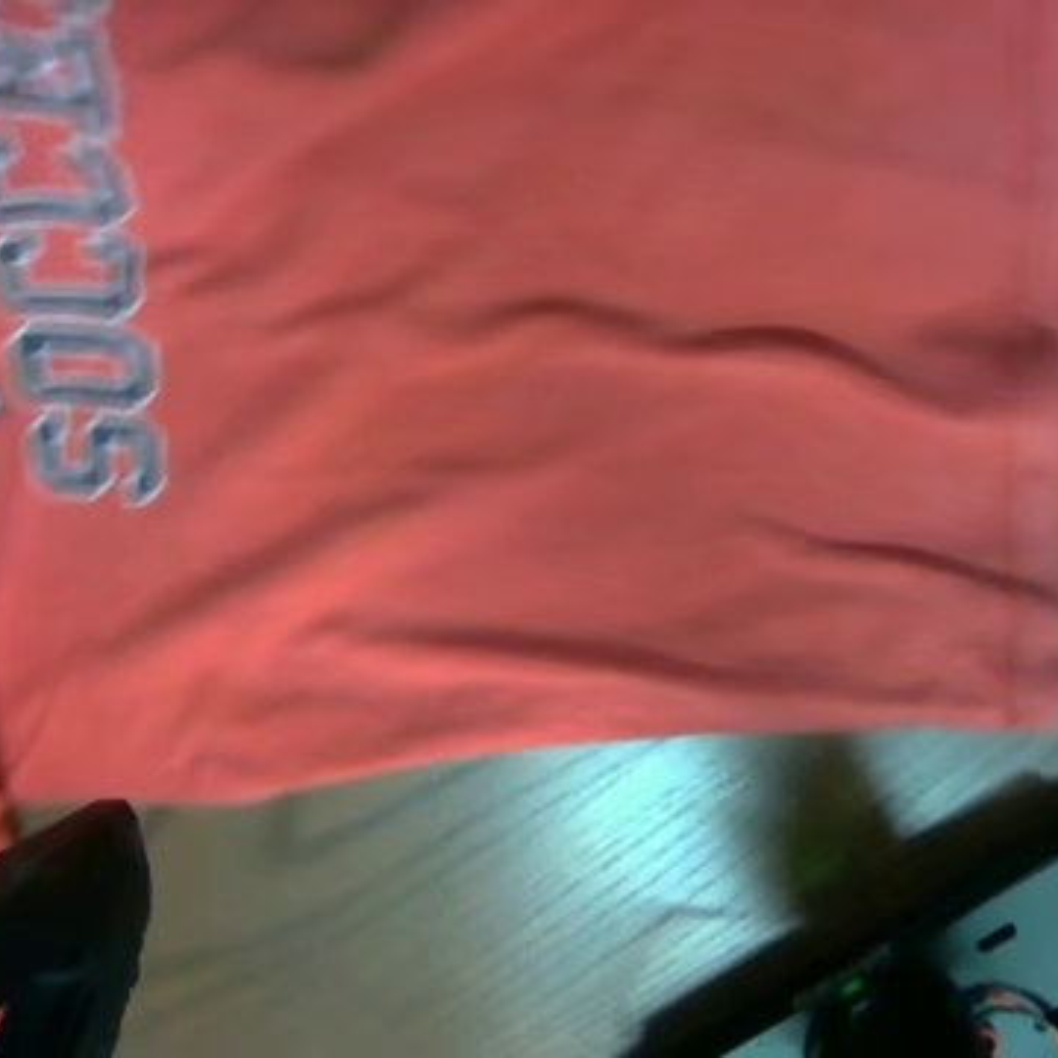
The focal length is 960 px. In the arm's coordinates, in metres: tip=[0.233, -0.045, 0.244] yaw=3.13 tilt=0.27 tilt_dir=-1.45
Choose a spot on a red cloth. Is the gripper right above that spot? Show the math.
Red cloth: at (365, 383)
Going straight down, the gripper lands at: (638, 505)
Error right in the image ~ -0.100 m
Error up in the image ~ 0.043 m
Image right, in the arm's axes = (cos(yaw), sin(yaw)) = (cos(3.13), sin(3.13)) = (-1.000, 0.012)
Image up, in the arm's axes = (-sin(yaw), cos(yaw)) = (-0.012, -1.000)
Move = error right * image right + error up * image up = -0.100 * (-1.000, 0.012) + 0.043 * (-0.012, -1.000) = (0.099, -0.044) m
Goal = tip + move = (0.233, -0.045) + (0.099, -0.044) = (0.332, -0.089) m
Length of the move = sqrt(0.099**2 + (-0.044)**2) = 0.108 m
Lined up (within 0.02 m)? 0.108 >= 0.02, so no
